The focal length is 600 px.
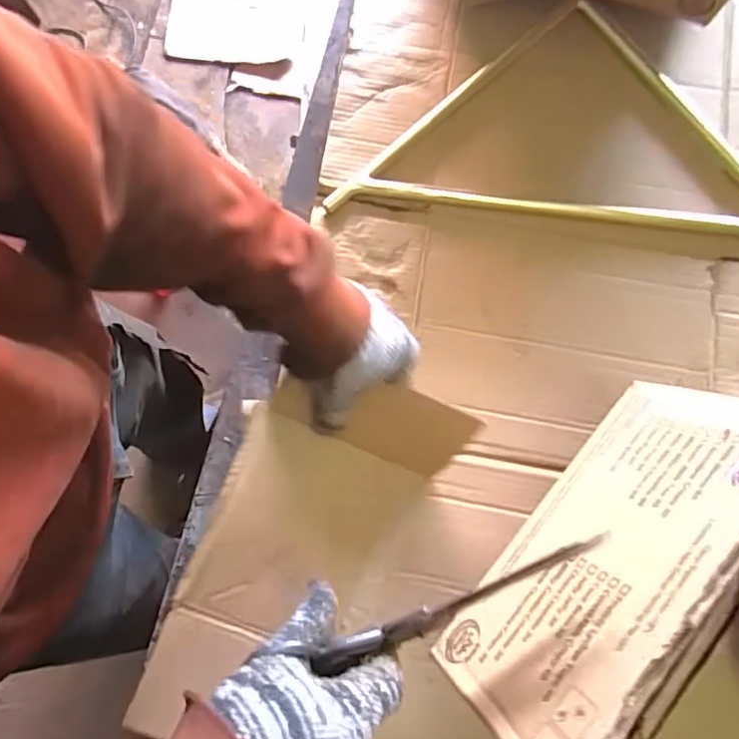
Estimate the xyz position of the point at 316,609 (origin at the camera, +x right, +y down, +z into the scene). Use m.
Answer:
(-0.036, 0.156, 0.407)

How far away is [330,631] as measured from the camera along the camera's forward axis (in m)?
0.40

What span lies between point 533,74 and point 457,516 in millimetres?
443

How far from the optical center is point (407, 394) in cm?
49.0

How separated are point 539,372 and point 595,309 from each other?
8.2cm

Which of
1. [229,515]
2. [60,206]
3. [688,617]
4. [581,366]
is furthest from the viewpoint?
[581,366]

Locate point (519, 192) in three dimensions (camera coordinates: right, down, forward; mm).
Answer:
(146, -174, 584)

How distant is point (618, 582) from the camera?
39.4 cm

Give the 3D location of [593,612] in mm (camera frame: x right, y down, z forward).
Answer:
(137, 148, 392)

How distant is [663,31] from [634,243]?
23.0cm

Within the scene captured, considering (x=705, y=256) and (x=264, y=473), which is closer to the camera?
(x=264, y=473)

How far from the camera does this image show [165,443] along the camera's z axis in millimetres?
942

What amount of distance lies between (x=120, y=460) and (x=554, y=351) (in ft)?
1.30

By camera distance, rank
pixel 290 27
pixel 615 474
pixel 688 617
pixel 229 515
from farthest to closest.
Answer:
pixel 290 27 → pixel 229 515 → pixel 615 474 → pixel 688 617

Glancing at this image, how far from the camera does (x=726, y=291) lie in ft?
1.91

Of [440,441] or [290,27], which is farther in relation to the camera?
[290,27]

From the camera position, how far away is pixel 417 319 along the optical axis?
579mm

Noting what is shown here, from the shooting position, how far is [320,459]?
20.88 inches

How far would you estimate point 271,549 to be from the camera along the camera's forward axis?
0.51 m

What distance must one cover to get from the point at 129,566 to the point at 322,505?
0.23 m

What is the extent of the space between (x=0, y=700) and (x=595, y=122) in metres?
1.36

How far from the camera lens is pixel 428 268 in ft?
1.92

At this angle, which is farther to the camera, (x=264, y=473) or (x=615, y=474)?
(x=264, y=473)
